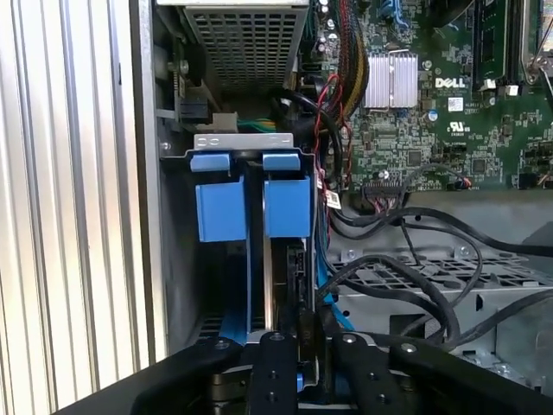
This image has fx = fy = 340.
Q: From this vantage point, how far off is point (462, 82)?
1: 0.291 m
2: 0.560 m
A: 1
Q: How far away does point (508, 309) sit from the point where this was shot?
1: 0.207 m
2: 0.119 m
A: 1
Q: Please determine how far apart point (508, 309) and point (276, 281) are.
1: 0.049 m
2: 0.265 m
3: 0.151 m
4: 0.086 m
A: 3
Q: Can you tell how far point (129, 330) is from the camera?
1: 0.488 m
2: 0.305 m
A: 2
